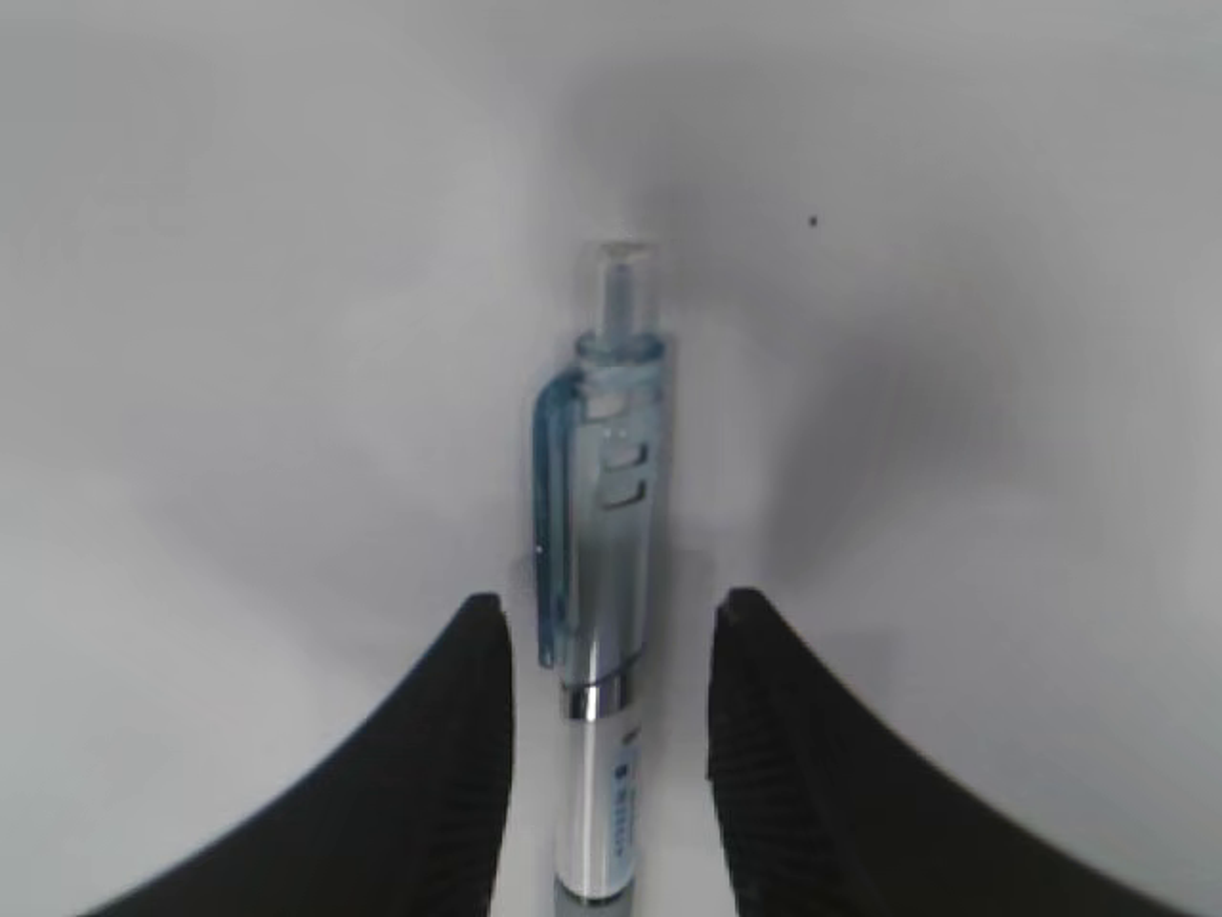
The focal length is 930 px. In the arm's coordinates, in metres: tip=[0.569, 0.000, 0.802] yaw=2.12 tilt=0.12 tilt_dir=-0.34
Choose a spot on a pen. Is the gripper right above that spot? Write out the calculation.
Pen: at (608, 631)
Spot straight below the gripper: (606, 614)
Offset right in the image ≈ 0.001 m
Offset up in the image ≈ -0.003 m
Image right, in the arm's axes = (cos(yaw), sin(yaw)) = (cos(2.12), sin(2.12)) = (-0.522, 0.853)
Image up, in the arm's axes = (-sin(yaw), cos(yaw)) = (-0.853, -0.522)
Move = offset right × image right + offset up × image up = 0.001 × (-0.522, 0.853) + (-0.003) × (-0.853, -0.522) = (0.002, 0.002) m
Goal = tip + move = (0.569, 0.000) + (0.002, 0.002) = (0.571, 0.002) m
Length of the move = √(0.002² + 0.002²) = 0.003 m
Lined up (within 0.02 m)? 0.003 < 0.02, so yes
